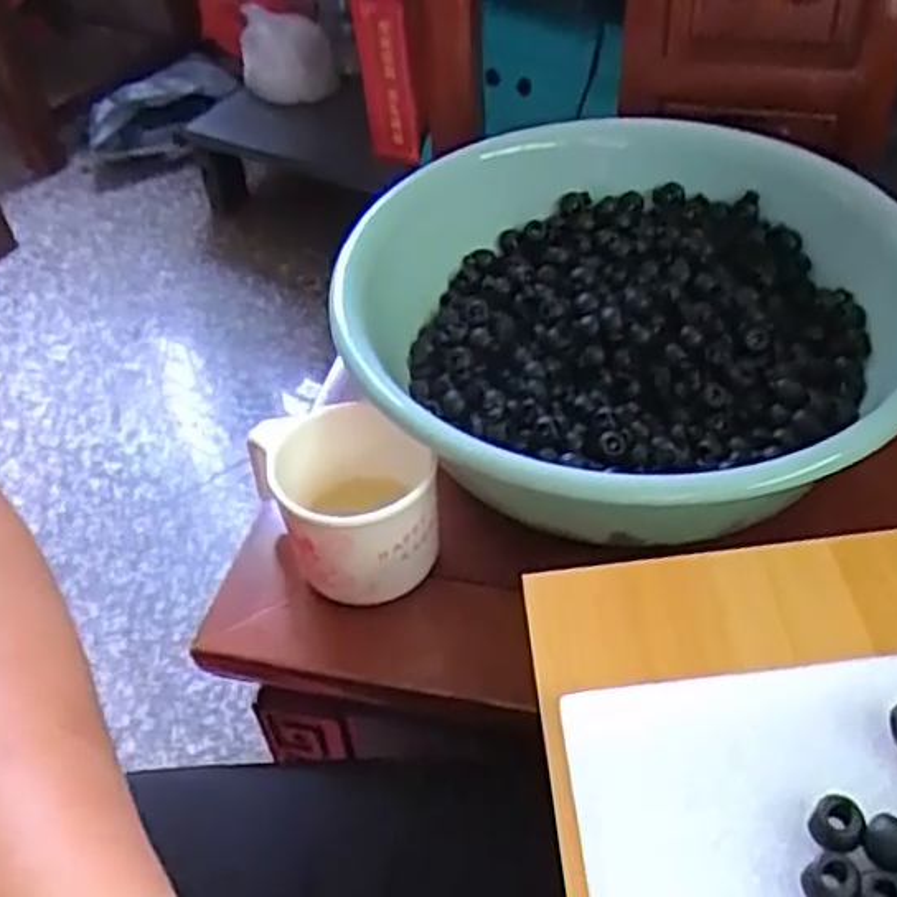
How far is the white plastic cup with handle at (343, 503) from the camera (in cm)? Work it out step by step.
Opposite edges: (347, 402), (347, 605)
Real size ≈ 9.9 cm
Size in pixels = 605 - 402 = 203 px
Focal length ≈ 990 px
Distance from the camera = focal length × real size / size in pixels = 990 × 9.9 / 203 = 48.3 cm
